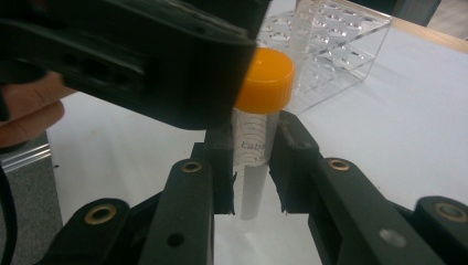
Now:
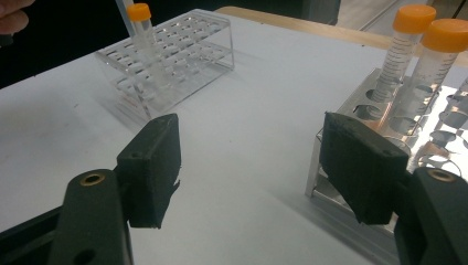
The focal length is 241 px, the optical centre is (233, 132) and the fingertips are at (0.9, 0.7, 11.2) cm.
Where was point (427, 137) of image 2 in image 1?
out of view
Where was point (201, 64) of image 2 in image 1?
[337, 70]
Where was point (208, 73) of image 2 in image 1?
[337, 81]
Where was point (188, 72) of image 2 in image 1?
[320, 77]
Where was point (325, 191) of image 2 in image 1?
out of view
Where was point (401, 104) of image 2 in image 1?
out of view
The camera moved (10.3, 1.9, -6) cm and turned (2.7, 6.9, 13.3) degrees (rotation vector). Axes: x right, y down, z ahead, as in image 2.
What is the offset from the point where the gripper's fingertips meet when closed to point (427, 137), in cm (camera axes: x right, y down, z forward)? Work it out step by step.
In image 1: out of view, so can't triangulate
Depth by eye ≈ 14.4 cm
Right of the camera = (x - centre x) * depth / focal length = (427 - 233) * 14.4 / 241 = 11.6 cm
Down from the camera = (y - centre y) * depth / focal length = (137 - 132) * 14.4 / 241 = 0.3 cm
Offset = (right, down, depth) - fingertips = (11.6, 0.3, 14.4) - (0.9, 0.7, 11.2) = (10.7, -0.4, 3.2) cm
Between the fingers? no
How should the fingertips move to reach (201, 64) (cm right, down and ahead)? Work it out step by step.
In image 1: (337, 70)
Lens distortion: small
With the camera's turn undone = (337, 70) rotated by (-2.7, -6.9, -13.3) degrees = (289, 66)
Disparity in x = 289 - 201 = 88 px
Pixels from centre = 289 - 233 = 56 px
Depth = (focal length * move right - pixels from centre * move ahead) / disparity = (241 * 10.3 - 56 * (-6)) / 88 = (2482.3 - (-336)) / 88 = 2818.3 / 88 = 32.0 cm
Right of the camera = (x - centre x) * depth / focal length = (201 - 233) * 32.0 / 241 = -4.2 cm
Down from the camera = (y - centre y) * depth / focal length = (64 - 132) * 32.0 / 241 = -9.0 cm
Offset = (right, down, depth) - fingertips = (-4.2, -9.0, 32.0) - (0.9, 0.7, 11.2) = (-5.1, -9.7, 20.8) cm
Between the fingers? no
